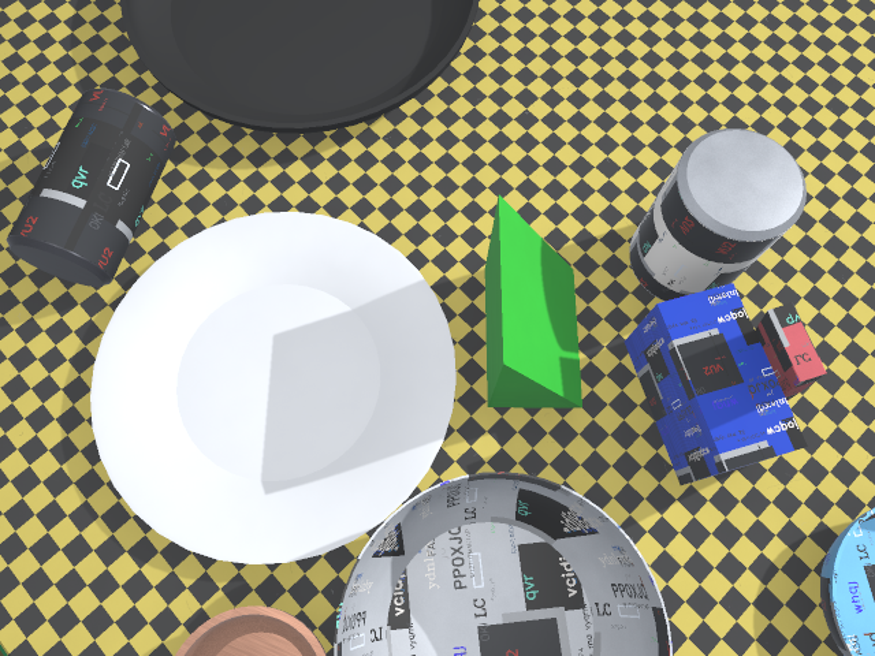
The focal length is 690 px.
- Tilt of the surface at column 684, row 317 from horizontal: 0°
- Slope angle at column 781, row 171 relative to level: 0°
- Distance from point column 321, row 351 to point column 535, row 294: 0.15 metres
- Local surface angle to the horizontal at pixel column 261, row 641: 0°
